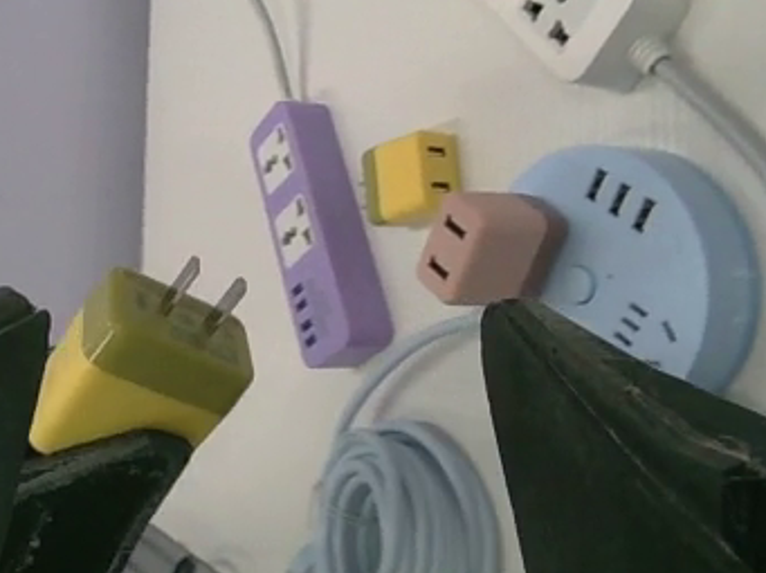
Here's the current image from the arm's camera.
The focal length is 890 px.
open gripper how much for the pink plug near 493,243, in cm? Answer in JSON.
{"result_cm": 4.9}
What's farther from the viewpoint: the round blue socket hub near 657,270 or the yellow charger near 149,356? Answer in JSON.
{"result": "round blue socket hub"}
